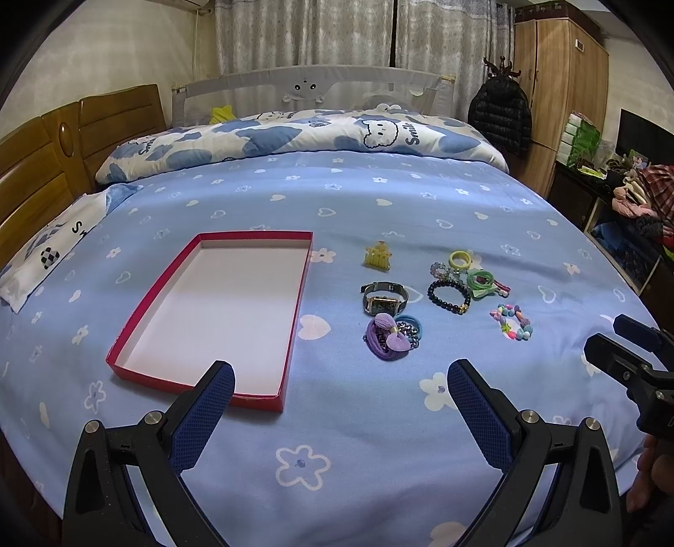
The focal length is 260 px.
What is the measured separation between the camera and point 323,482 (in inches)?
6.28

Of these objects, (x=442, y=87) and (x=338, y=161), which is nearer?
(x=338, y=161)

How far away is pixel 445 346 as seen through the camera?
0.271 metres

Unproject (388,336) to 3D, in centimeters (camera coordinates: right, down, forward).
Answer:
(5.0, 5.1, 26.7)

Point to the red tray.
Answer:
(291, 321)

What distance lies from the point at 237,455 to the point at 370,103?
1.801 meters

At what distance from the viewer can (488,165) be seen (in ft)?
3.198

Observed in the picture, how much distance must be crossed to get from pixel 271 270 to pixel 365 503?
0.324 m

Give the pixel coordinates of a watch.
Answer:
(382,297)

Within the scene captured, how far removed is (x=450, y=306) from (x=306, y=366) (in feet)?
0.644

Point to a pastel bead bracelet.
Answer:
(511, 322)

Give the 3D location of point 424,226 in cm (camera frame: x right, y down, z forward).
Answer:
(16.8, -12.3, 49.8)

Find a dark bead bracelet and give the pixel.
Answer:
(449,293)

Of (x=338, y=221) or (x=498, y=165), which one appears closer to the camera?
(x=338, y=221)

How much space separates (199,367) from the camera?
239 millimetres

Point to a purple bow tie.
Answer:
[388, 335]

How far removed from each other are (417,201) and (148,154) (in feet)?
3.987

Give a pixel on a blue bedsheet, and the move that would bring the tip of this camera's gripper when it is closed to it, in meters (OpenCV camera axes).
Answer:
(337, 202), offset (-0.007, -0.226, 0.435)

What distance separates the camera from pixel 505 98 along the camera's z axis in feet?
4.554

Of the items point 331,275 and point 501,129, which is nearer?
point 331,275

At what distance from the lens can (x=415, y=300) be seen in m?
0.336

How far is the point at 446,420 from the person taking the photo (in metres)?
0.200

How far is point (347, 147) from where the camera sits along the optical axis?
96.7 centimetres
